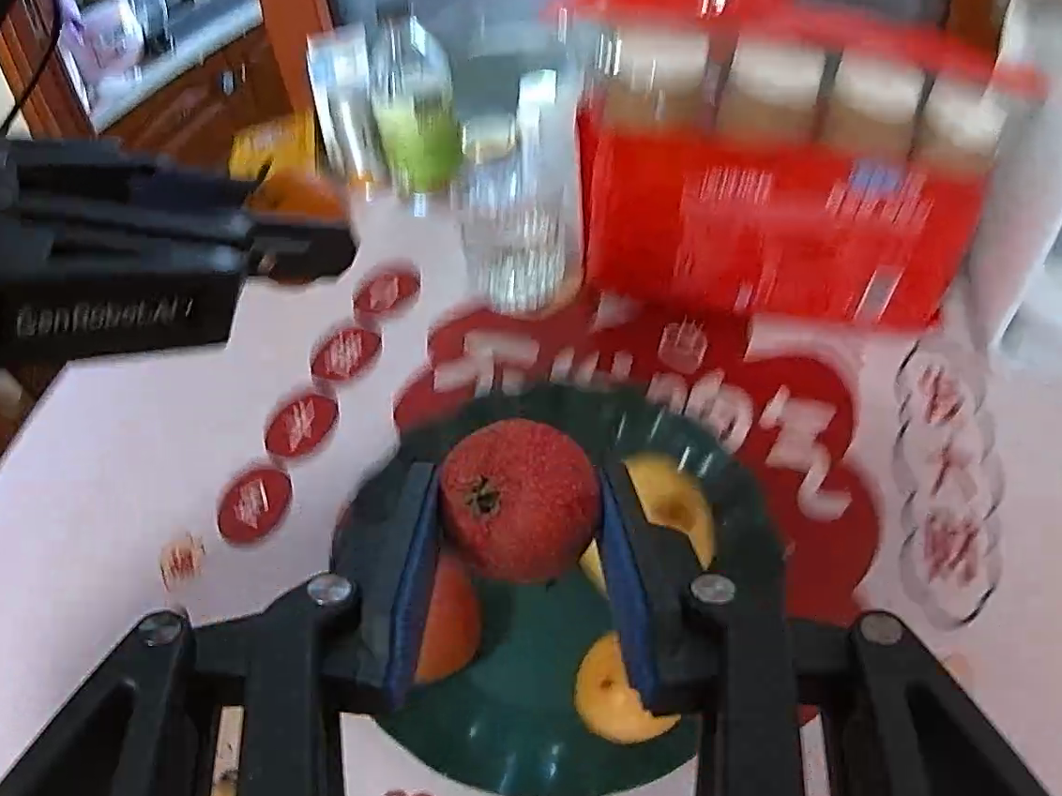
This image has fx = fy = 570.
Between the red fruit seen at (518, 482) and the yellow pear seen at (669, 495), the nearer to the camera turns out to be the red fruit.
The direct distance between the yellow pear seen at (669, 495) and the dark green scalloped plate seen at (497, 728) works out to 14.5 centimetres.
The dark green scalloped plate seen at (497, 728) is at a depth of 23.3 centimetres.
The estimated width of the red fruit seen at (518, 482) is 3.2 centimetres.
